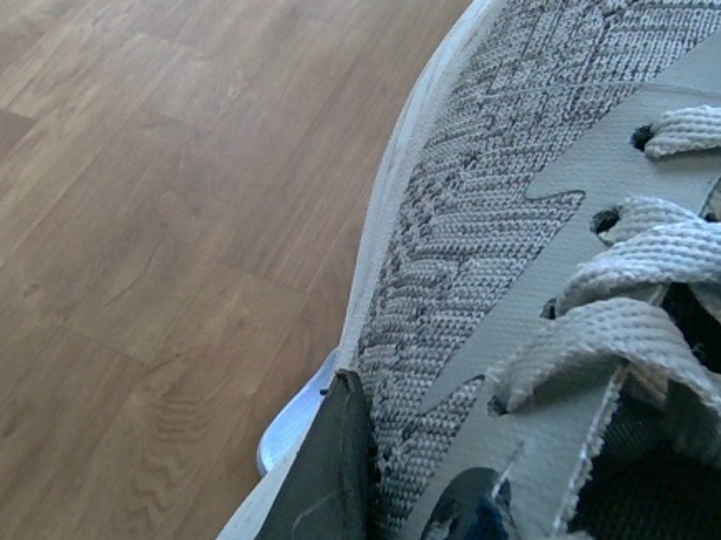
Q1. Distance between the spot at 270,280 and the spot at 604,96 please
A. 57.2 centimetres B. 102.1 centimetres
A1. A. 57.2 centimetres

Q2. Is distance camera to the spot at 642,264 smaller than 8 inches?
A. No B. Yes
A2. B. Yes

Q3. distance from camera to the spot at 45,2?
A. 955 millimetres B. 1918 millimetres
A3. A. 955 millimetres

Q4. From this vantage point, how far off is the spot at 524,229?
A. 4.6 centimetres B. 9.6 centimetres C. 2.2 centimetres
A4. B. 9.6 centimetres

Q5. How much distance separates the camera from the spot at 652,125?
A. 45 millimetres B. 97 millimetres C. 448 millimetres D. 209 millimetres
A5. B. 97 millimetres

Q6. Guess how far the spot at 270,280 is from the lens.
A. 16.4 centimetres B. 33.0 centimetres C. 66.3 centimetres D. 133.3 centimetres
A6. C. 66.3 centimetres

